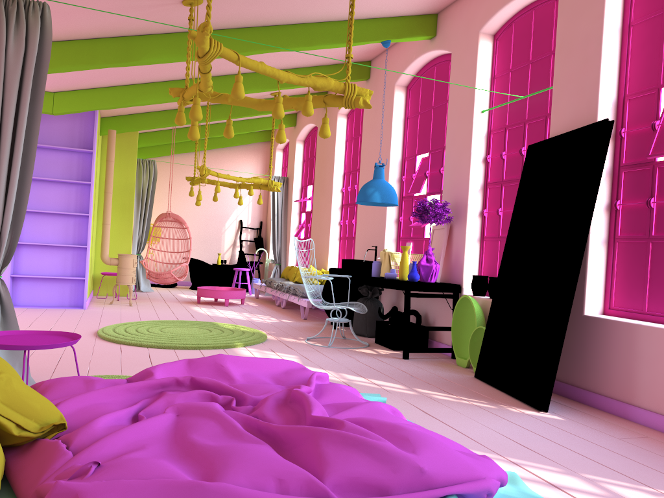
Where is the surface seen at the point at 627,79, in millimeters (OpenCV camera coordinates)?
(2383, -1422, 4639)

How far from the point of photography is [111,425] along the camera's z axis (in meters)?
2.14

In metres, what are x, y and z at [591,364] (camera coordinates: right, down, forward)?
(2.05, 0.86, 4.55)

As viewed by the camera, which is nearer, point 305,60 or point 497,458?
point 497,458

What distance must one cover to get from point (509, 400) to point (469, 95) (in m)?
3.46

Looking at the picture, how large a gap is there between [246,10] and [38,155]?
4.41 metres

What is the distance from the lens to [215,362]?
2.99 meters

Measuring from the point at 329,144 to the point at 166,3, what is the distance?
18.4ft

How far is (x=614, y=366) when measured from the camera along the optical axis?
14.2ft

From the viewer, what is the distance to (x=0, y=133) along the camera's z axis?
4.07m

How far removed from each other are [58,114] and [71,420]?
650cm

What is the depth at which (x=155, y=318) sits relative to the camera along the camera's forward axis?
7977 millimetres

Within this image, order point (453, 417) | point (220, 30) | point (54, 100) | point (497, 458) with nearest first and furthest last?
point (497, 458) < point (453, 417) < point (220, 30) < point (54, 100)

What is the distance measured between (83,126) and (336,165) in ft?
13.8

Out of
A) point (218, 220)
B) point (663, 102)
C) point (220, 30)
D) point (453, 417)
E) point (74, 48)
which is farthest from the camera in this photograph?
point (218, 220)

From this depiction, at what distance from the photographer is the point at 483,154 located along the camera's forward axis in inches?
250

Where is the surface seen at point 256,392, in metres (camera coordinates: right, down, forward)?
(-0.35, 0.64, 2.68)

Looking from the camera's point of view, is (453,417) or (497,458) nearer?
(497,458)

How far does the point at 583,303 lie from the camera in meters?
4.66

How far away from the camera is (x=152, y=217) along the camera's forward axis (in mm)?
13964

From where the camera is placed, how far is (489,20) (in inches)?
241

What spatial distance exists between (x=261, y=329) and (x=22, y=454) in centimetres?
555

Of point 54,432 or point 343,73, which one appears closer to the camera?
point 54,432
